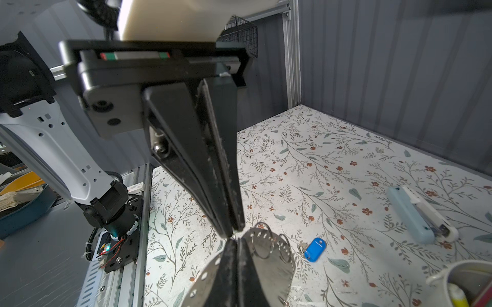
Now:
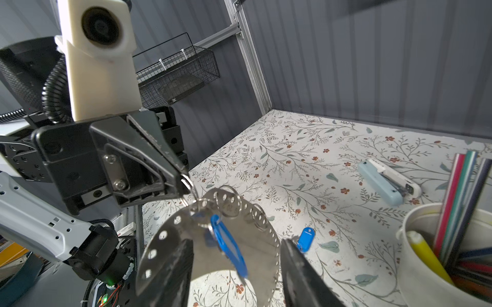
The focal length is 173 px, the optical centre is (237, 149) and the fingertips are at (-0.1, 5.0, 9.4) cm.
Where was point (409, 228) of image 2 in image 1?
[450, 279]
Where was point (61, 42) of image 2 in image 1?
out of view
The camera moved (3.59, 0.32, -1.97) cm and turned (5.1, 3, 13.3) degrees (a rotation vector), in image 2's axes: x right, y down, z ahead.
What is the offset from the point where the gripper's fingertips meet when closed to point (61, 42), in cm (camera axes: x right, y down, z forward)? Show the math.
In image 1: out of view, so can't triangulate
Estimated depth ≈ 11.1 cm
Right of the camera ≈ -11.3 cm
Down from the camera ≈ -6.5 cm
Offset = (right, down, depth) - fingertips = (-11.3, -6.5, 11.1) - (-0.1, 5.0, 9.4) = (-11.2, -11.5, 1.7) cm
If I closed now, would that point be between the fingertips? no
